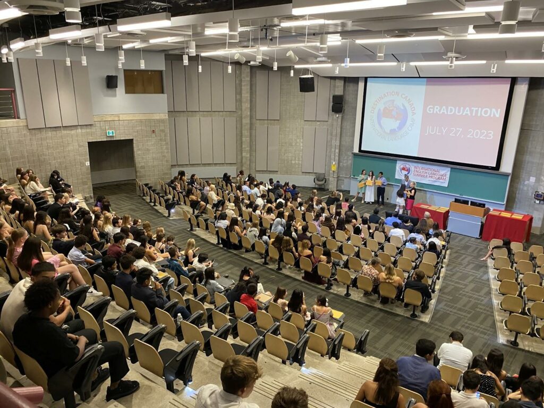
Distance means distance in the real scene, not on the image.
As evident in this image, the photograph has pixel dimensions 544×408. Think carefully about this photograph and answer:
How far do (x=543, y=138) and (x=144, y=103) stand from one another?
47.4 ft

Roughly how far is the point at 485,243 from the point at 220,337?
10.2 metres

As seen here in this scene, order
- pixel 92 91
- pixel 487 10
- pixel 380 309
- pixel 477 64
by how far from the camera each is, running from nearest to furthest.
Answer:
pixel 487 10, pixel 380 309, pixel 477 64, pixel 92 91

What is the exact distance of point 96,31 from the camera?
348 inches

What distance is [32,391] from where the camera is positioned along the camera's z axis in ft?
5.12

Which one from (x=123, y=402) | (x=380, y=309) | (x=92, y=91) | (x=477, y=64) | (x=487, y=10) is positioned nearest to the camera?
(x=123, y=402)

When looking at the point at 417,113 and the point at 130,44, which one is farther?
the point at 417,113

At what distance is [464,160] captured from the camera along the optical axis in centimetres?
1393

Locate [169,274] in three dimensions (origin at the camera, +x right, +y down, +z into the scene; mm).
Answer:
(-1832, 1264, 6992)

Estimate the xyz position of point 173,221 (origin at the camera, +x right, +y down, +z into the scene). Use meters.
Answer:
(-3.28, 0.57, 13.06)

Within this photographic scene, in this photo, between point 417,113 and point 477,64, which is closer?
point 477,64

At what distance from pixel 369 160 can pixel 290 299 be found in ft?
38.3

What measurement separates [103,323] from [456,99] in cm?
1358

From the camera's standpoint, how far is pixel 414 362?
4473mm

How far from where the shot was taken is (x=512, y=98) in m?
12.6

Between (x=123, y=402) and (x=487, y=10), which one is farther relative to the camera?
(x=487, y=10)

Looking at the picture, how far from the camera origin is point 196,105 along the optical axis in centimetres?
1775

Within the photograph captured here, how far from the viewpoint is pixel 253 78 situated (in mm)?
17953

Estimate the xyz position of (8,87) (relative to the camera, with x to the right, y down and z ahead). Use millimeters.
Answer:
(-8906, -3927, 13273)

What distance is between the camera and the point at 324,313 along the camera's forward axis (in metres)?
6.15

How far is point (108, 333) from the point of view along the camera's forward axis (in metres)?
4.29

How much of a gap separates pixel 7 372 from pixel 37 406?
327 centimetres

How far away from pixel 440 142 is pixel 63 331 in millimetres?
14146
